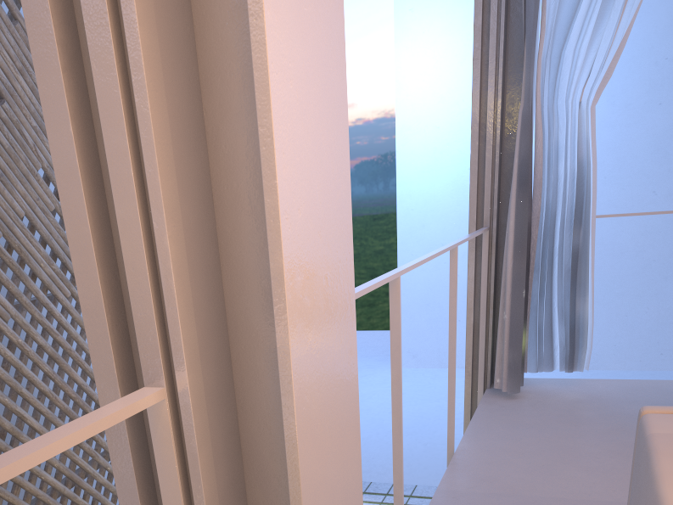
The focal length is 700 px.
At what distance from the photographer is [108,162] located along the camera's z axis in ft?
1.60

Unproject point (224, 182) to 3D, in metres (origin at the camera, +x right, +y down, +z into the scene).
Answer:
(-0.08, -0.05, 0.54)

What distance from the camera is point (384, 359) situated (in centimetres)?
940

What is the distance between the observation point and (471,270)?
228 centimetres

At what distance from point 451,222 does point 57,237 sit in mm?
6085

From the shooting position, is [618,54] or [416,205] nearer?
[618,54]

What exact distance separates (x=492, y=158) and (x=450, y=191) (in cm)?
634

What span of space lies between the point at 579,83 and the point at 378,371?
6800mm

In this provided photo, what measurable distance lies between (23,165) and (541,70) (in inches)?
71.2

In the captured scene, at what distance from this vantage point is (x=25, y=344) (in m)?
2.63

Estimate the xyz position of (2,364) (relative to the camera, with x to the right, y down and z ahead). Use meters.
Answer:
(-1.25, 0.39, 2.60)

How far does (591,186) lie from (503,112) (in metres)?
0.33

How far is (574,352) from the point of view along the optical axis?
2177mm

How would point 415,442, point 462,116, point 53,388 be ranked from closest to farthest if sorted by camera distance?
point 53,388, point 415,442, point 462,116

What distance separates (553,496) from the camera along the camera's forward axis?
1.40m

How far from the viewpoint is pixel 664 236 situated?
7894 millimetres

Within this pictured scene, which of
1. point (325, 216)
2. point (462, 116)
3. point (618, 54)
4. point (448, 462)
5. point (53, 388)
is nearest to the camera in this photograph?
point (325, 216)

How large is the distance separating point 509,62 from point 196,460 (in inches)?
78.3

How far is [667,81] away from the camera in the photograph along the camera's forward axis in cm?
785

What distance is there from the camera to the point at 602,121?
316 inches

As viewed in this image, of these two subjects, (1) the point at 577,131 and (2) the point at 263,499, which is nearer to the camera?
(2) the point at 263,499

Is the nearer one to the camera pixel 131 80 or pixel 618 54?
pixel 131 80

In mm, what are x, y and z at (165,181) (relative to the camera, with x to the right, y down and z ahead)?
(-109, -43, 486)
